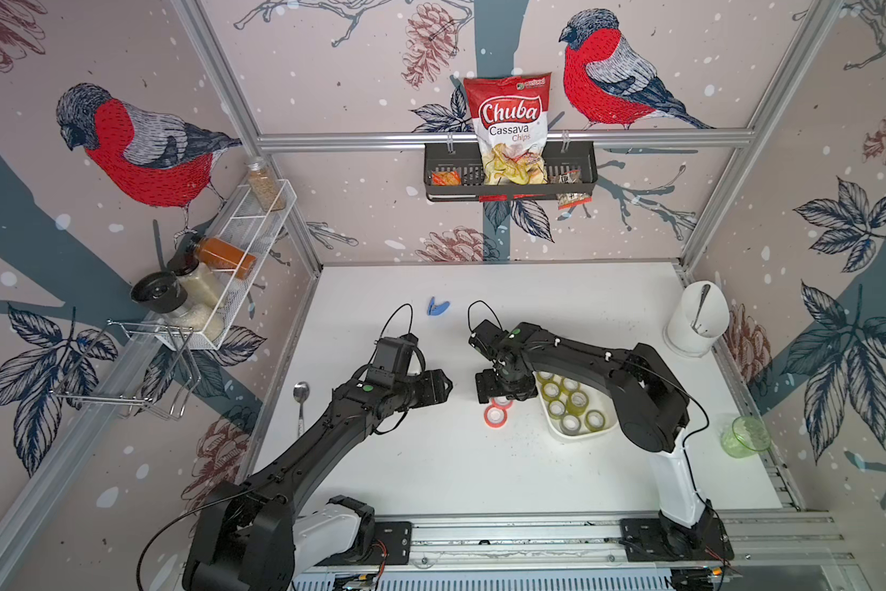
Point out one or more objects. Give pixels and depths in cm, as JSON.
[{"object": "orange sauce bottle", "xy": [214, 252], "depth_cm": 72.3}, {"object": "Chuba cassava chips bag", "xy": [509, 111], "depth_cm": 81.5}, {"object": "metal spoon", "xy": [302, 390], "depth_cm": 93.3}, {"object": "blue tape cutter", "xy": [434, 309], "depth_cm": 109.4}, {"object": "white wire shelf", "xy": [263, 204], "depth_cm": 88.2}, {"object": "aluminium base rail", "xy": [436, 541], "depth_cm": 76.0}]
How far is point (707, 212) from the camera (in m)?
1.120
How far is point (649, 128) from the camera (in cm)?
95.9
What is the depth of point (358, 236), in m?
1.193
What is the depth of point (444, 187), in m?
0.916
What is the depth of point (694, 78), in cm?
85.5
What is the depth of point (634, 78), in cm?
87.4
